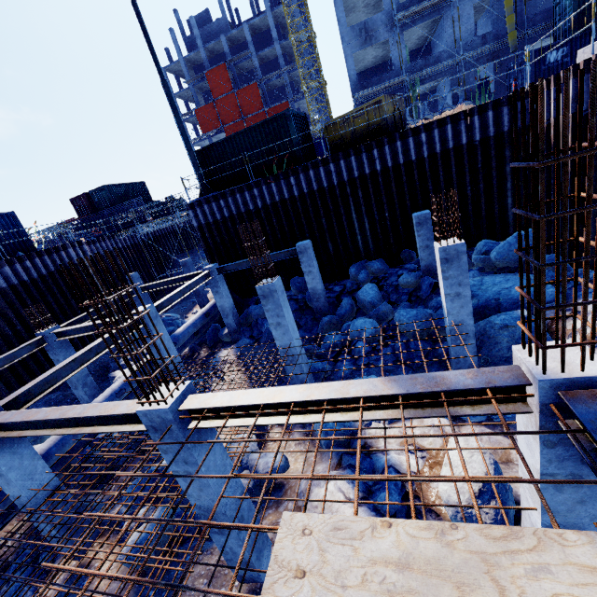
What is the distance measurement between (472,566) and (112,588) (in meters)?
8.27

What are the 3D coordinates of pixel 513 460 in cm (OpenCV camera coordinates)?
(437, 329, 607)

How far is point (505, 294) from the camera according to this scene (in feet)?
29.8

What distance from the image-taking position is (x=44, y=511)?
257 inches

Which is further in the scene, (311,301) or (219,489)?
(311,301)

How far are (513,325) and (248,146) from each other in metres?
14.3

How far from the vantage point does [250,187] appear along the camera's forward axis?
50.1 ft

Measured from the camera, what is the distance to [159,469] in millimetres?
8406

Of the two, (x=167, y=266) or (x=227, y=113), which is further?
(x=227, y=113)

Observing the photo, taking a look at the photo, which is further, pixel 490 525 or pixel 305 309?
pixel 305 309

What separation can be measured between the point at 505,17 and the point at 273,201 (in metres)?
20.8

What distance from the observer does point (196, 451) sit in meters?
4.57

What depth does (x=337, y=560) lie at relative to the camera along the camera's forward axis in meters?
2.05

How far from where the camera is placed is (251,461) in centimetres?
825

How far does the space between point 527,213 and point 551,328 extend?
7599 millimetres

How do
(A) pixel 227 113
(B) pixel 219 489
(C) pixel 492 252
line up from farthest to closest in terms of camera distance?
1. (A) pixel 227 113
2. (C) pixel 492 252
3. (B) pixel 219 489

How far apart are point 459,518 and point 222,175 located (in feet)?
57.3

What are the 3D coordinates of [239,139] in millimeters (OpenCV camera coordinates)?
(-3118, -8371, 15711)

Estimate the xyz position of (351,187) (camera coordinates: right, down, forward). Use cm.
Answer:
(250, -524, 1414)

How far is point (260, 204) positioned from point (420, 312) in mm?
9511

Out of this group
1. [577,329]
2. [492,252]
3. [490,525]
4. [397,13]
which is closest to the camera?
[490,525]

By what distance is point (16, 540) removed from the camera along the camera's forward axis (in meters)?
5.34

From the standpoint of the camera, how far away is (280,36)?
48.1 m
